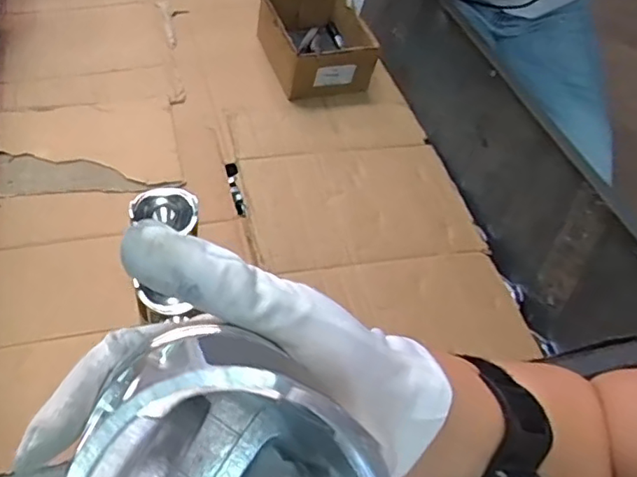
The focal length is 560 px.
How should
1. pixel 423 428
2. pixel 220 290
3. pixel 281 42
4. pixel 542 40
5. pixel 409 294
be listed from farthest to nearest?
pixel 542 40
pixel 281 42
pixel 409 294
pixel 423 428
pixel 220 290

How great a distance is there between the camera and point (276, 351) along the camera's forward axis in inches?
8.04

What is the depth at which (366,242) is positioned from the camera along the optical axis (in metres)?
0.803

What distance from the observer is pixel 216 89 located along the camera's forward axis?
3.058 feet

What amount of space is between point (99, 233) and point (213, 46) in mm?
470

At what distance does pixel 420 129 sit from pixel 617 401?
2.298 feet

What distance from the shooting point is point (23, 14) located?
959 mm

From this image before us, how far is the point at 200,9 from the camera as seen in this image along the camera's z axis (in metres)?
1.075

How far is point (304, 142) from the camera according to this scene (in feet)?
2.899

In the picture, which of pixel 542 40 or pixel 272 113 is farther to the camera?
pixel 542 40

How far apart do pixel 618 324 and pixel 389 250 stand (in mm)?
265

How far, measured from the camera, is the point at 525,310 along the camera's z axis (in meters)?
0.823

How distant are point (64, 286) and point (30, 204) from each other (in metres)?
0.139

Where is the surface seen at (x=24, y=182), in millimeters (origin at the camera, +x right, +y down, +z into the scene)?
(-422, -79, 735)

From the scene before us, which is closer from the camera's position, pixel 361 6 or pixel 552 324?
pixel 552 324

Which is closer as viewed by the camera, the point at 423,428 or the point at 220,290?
the point at 220,290

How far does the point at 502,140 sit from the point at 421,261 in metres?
0.194

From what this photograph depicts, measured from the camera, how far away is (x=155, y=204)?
69.4cm

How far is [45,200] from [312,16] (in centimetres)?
62.3

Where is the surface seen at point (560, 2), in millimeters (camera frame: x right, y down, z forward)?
(439, -441, 1065)

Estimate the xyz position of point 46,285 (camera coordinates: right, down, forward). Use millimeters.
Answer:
(-344, 60, 668)

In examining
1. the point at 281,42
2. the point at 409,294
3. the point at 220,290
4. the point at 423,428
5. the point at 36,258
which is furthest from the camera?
the point at 281,42

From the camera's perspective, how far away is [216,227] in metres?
0.772
